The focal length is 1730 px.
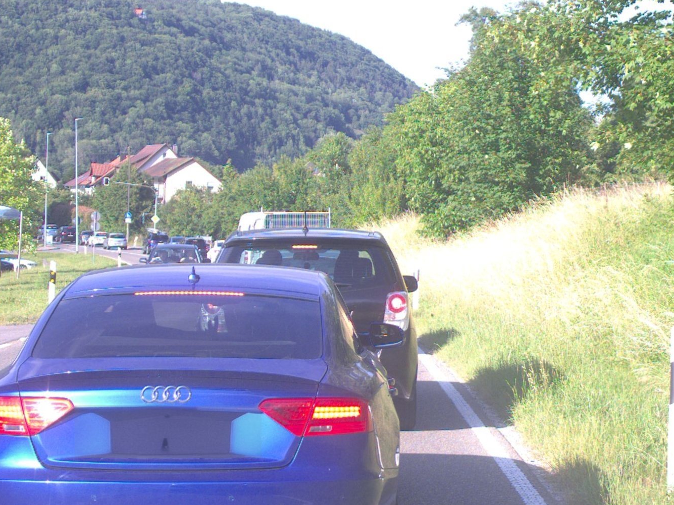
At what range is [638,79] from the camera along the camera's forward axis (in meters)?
27.8

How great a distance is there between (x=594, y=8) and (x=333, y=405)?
21.3 m

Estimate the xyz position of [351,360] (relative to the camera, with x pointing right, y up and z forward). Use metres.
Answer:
(0.06, -0.43, 6.87)

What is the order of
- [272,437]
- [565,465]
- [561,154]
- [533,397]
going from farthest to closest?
[561,154] > [533,397] > [565,465] > [272,437]

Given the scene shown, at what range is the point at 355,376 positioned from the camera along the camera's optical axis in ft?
22.9

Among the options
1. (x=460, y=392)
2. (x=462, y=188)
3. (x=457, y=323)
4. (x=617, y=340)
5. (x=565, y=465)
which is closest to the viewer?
(x=565, y=465)

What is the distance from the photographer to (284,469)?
6.55 metres

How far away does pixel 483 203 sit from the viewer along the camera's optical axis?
58398 mm

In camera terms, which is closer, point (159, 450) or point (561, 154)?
point (159, 450)

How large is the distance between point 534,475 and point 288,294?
4.35 meters

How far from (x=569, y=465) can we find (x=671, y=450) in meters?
0.68

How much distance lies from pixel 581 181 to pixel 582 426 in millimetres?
46723

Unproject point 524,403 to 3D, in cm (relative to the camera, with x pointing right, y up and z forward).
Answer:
(167, -134, 1542)

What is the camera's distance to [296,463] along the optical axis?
6.56m

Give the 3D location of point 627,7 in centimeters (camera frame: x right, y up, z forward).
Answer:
(462, 386, 2737)

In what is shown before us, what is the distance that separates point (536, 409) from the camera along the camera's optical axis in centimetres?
1417

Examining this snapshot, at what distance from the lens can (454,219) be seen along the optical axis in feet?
213

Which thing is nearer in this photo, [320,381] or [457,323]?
[320,381]

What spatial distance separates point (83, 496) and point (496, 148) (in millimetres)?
51104

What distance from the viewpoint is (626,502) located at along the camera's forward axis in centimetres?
941

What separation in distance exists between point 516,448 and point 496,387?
182 inches

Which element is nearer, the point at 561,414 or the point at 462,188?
the point at 561,414

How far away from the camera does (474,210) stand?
58439 millimetres
